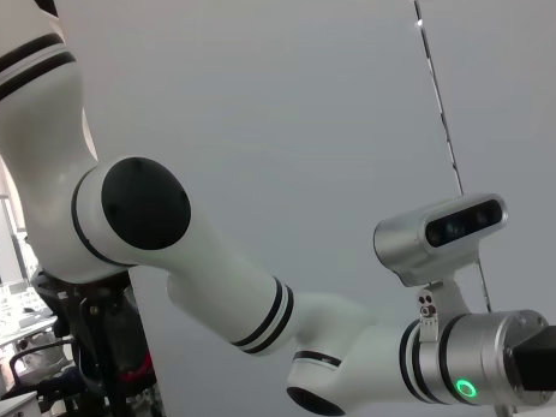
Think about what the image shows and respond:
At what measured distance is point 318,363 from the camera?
55.7 centimetres

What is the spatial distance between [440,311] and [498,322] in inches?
1.79

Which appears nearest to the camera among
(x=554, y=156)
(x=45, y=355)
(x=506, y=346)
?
(x=506, y=346)

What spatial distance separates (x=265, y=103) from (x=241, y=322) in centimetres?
36.9

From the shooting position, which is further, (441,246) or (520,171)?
(520,171)

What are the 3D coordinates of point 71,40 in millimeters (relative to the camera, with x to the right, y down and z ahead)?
(-238, -194, 863)

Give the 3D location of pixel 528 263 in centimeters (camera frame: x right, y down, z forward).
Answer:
(27.6, 6.1, 79.0)

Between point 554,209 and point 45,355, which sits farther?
point 45,355

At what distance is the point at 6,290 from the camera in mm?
4678

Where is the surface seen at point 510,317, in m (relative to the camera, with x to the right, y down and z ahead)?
(0.153, 0.072, 0.472)

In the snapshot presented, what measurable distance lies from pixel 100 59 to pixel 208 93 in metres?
0.133

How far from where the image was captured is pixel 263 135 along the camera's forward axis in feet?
2.727

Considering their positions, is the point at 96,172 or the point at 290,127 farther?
the point at 290,127

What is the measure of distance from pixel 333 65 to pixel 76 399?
3.353 m

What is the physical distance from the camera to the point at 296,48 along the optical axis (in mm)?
820

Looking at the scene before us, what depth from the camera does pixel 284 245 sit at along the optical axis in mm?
833

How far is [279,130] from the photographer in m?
0.828

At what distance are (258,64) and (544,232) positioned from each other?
0.367 meters

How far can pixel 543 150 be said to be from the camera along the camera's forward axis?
2.565ft

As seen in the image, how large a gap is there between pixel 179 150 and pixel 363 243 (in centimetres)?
23.7

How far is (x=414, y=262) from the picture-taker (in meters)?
0.497

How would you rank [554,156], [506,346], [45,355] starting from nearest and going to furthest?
[506,346]
[554,156]
[45,355]

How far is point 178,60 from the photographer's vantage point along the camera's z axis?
843 mm
